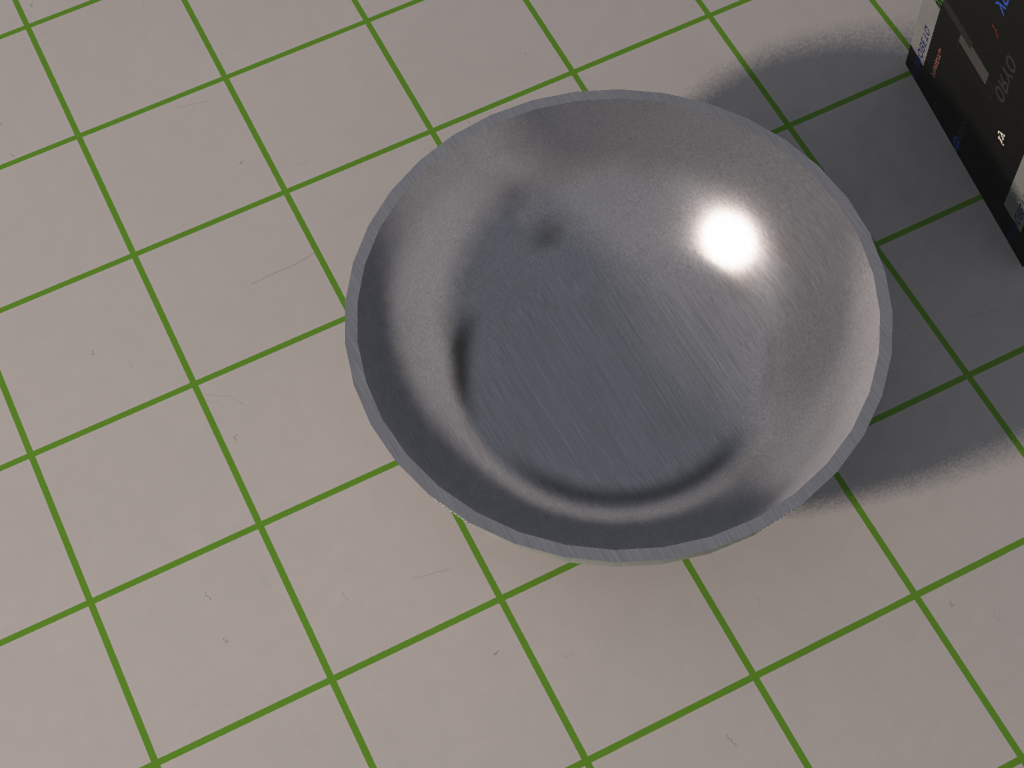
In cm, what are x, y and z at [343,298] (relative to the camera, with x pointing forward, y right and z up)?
(46.5, -4.6, 2.3)

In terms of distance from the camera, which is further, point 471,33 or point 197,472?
point 471,33

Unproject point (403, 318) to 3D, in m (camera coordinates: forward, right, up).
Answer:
(0.435, -0.028, 0.017)

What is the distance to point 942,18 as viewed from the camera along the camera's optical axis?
1.522 ft

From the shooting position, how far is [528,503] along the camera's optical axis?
0.42 metres

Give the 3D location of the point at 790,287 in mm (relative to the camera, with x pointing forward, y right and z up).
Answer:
(442, 72, 25)

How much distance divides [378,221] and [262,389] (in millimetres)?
60

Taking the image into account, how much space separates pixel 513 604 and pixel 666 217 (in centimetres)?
11.3

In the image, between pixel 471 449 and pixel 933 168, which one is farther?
pixel 933 168

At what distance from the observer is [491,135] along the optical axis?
440 mm

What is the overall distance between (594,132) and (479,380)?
0.07 metres

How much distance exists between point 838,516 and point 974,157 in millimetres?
114

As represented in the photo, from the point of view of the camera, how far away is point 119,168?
487 millimetres

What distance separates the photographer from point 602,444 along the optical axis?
0.44 meters

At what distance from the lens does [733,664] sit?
41.3cm

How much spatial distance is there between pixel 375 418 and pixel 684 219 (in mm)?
110

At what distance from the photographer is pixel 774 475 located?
0.42 m

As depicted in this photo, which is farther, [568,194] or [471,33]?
[471,33]

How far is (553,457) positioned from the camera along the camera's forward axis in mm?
436

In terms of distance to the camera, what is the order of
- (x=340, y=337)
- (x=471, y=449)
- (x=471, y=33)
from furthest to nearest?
(x=471, y=33) > (x=340, y=337) > (x=471, y=449)

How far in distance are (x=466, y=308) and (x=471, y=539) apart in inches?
2.46

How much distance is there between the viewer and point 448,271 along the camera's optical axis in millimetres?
447

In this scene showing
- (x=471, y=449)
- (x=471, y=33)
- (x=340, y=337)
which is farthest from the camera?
(x=471, y=33)
